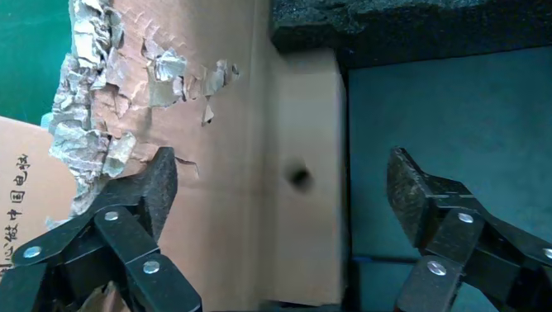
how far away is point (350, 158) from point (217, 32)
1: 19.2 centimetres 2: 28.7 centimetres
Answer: 1
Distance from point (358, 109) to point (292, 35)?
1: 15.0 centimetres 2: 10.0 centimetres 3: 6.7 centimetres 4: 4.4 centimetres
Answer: 2
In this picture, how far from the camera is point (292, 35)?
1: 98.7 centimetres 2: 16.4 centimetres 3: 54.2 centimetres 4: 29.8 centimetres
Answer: 4
